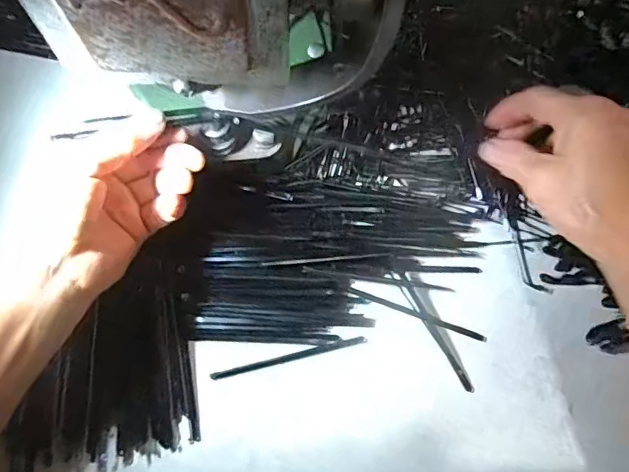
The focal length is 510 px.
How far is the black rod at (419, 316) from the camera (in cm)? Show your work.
Endpoints: (349, 288), (486, 339)
Real size: about 9.6 cm
Apparent size = sqrt((486 - 349)^2 + (339 - 288)^2) = 146 px
Depth = focal length * real size / apparent size = 510 * 9.6 / 146 = 33.5 cm
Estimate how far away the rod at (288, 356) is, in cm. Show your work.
Endpoints: (210, 378), (365, 338)
Real size: about 10.3 cm
Apparent size = sqrt((365 - 210)^2 + (378 - 338)^2) = 160 px
Depth = focal length * real size / apparent size = 510 * 10.3 / 160 = 32.8 cm
